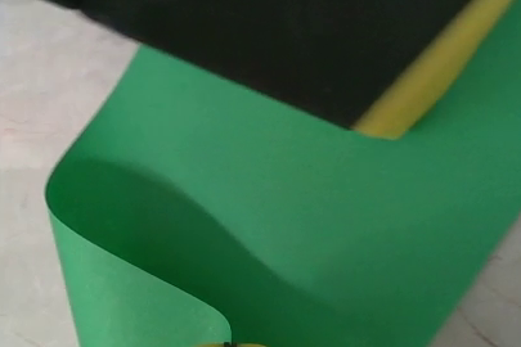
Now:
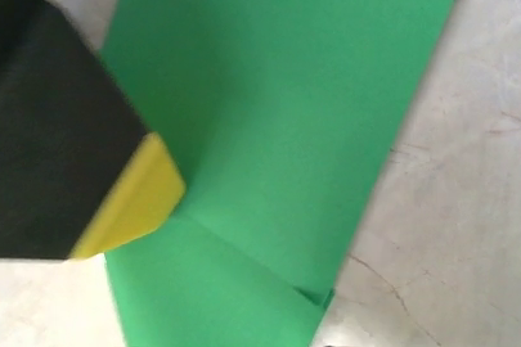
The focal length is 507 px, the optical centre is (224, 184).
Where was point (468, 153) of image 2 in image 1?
out of view
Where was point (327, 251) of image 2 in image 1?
[447, 323]
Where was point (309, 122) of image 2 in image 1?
[444, 148]
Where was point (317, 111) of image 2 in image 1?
[457, 134]
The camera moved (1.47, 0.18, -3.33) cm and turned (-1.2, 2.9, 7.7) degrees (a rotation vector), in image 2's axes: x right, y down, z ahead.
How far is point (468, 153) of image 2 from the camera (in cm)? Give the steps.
Match in image 1: out of view, so can't triangulate
Depth by eye ≈ 12.2 cm
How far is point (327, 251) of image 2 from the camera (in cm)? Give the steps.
Match in image 1: (447, 323)
Lens distortion: small
Without the rotation = (447, 323) rotated by (1.2, -2.9, -7.7) degrees = (431, 280)
Parallax in x = 431 - 327 = 104 px
Pixels from centre = 431 - 224 = 207 px
Depth = (focal length * move right - pixels from centre * move ahead) / parallax = (507 * 1.47 - 207 * (-3.33)) / 104 = (745.29 - (-689.31)) / 104 = 1434.6 / 104 = 13.8 cm
